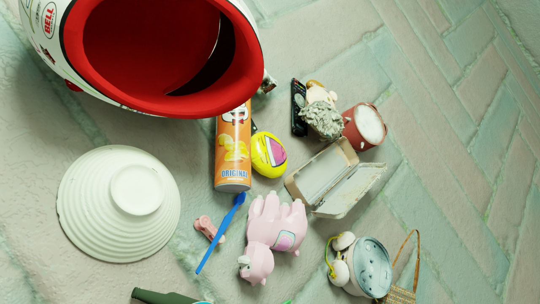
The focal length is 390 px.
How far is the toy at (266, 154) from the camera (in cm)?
74.1
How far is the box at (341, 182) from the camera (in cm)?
80.2
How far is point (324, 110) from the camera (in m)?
0.809
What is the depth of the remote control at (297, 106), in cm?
85.3
